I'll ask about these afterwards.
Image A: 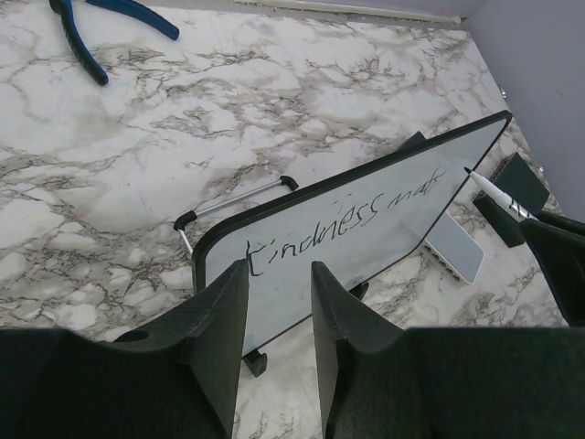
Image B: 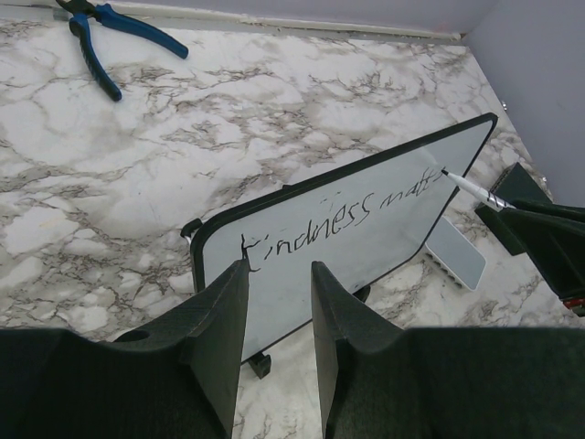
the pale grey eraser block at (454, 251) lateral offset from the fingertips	0.23 m right.
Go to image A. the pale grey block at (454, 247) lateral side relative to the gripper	Right.
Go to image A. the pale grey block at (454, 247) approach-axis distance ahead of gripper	0.21 m.
